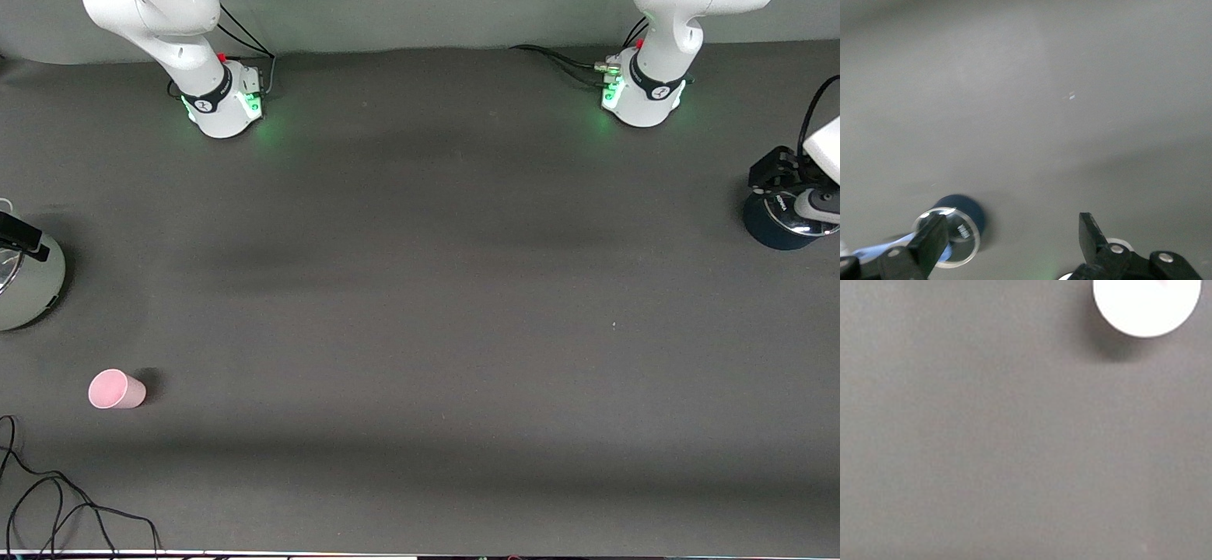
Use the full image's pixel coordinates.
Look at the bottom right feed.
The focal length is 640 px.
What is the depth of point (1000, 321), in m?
0.539
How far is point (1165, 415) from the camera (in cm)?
54.7
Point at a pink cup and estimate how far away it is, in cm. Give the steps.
Position in the image: (1145, 284)
Edge pixels: (1092, 282), (1201, 282)
Apparent span = 1201 - 1092 = 109 px
Actual span ~ 8.2 cm
Depth = focal length * actual span / apparent span = 640 * 8.2 / 109 = 48.1 cm
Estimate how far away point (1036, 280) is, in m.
0.534
